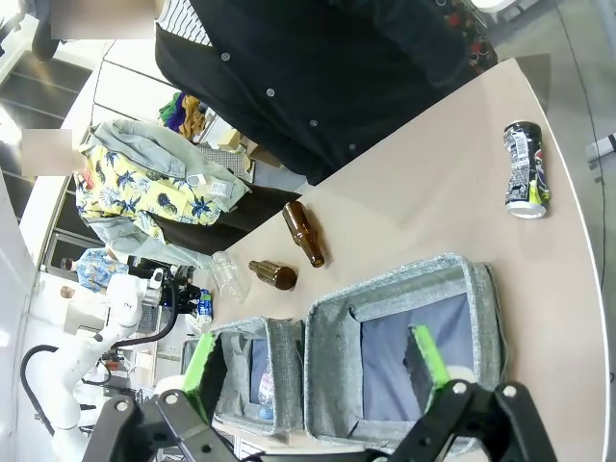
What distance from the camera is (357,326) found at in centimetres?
54.7

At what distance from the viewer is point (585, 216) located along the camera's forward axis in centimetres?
93.2

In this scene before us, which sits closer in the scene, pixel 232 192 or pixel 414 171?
pixel 414 171

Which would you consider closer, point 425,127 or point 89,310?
point 425,127

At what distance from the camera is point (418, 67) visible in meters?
0.54

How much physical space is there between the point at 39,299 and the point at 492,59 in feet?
21.57

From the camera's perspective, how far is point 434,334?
428 millimetres

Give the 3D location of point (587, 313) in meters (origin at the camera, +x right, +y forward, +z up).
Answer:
(0.296, 0.271, -0.080)

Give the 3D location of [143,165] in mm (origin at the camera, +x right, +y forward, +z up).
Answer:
(-599, 1152, 266)

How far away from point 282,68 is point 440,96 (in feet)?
0.97

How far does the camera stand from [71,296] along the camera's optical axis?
4.39 m

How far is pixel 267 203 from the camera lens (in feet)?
4.45

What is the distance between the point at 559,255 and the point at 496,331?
115 mm

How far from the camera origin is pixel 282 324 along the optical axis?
0.61 m

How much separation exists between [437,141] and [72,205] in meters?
6.63

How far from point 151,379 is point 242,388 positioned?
1.76m

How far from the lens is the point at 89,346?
0.85m

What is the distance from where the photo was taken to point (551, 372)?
0.937 feet

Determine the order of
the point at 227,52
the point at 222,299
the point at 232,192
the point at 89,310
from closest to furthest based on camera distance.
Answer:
the point at 227,52, the point at 222,299, the point at 232,192, the point at 89,310

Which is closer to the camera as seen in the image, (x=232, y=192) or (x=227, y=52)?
(x=227, y=52)

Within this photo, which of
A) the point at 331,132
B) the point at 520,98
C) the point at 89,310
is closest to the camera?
the point at 520,98

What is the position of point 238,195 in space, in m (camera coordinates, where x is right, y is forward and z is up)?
(-0.249, 1.222, 0.151)

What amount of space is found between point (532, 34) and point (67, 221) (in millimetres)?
6878
